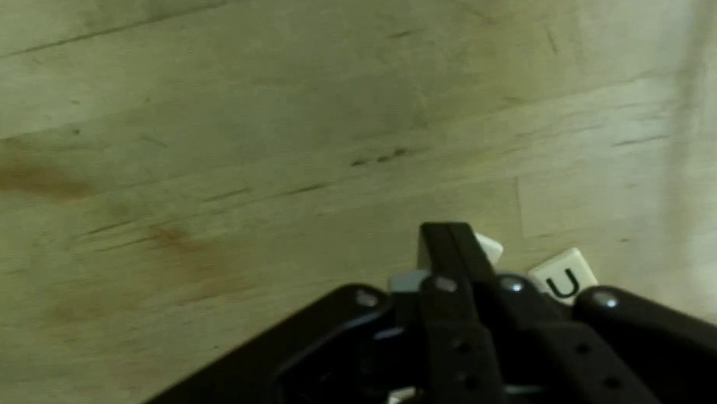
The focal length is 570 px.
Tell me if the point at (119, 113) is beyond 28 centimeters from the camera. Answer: no
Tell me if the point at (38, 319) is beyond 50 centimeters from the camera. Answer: no
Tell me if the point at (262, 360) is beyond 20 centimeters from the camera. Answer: no
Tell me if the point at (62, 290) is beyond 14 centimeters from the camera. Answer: yes
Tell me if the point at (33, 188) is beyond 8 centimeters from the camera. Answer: yes
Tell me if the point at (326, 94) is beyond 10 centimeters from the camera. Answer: yes
